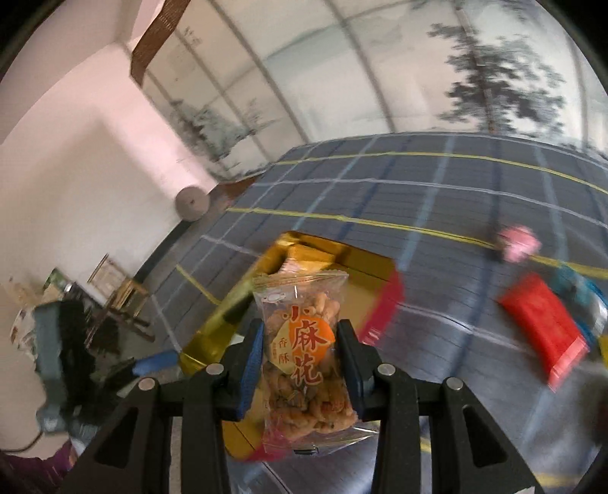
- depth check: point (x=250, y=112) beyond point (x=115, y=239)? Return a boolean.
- False
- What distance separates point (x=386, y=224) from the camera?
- About 31.1 cm.
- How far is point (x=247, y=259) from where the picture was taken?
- About 41.9 cm.
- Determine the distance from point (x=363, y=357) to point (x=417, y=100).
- About 105.9 cm.
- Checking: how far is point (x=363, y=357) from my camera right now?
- About 8.4 cm.
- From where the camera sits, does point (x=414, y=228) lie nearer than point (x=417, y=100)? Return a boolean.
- True
